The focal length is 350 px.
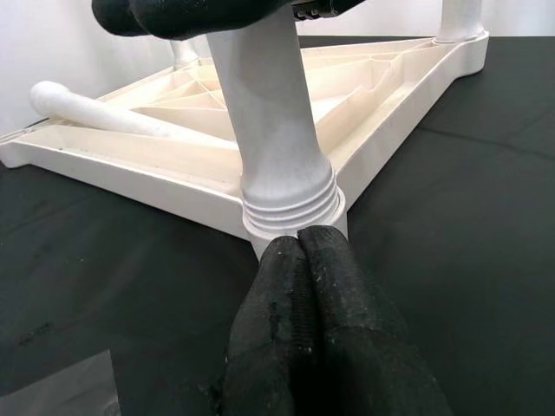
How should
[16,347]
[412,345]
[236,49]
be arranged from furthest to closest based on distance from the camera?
1. [16,347]
2. [236,49]
3. [412,345]

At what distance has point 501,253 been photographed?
0.523 feet

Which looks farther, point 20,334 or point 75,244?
point 75,244

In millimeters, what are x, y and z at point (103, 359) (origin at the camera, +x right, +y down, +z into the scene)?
(-98, 84, 196)

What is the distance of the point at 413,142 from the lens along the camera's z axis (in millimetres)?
252

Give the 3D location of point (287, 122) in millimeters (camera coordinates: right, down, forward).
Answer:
(3, -28, 117)

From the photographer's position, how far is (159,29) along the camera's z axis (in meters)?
0.072

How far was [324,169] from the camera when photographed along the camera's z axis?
134mm

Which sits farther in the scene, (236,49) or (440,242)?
(440,242)

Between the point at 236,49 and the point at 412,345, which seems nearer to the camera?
the point at 412,345

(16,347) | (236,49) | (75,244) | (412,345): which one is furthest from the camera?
(75,244)

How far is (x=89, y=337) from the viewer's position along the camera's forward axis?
165mm

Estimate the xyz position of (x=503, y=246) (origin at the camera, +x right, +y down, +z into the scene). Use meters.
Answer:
(0.104, 0.018, 0.162)

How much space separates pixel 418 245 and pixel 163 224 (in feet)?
0.507

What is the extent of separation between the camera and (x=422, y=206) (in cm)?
19.5

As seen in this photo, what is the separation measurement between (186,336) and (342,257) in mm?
107

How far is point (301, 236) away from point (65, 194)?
0.884ft

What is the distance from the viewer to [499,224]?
0.571 ft

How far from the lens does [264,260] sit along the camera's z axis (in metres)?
0.083

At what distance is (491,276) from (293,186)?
9.7 centimetres

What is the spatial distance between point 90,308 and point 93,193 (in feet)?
0.447

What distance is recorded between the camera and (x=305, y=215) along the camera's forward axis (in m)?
0.128

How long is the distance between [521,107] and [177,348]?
291 mm
